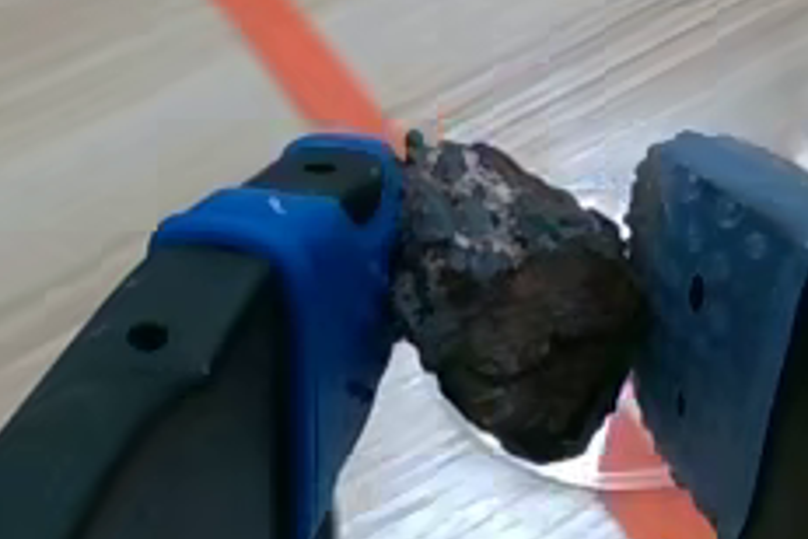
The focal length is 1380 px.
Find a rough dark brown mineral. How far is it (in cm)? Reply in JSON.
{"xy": [515, 299], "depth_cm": 13.2}
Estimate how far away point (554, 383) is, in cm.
13.5
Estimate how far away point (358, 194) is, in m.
0.131
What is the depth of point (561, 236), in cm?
13.5
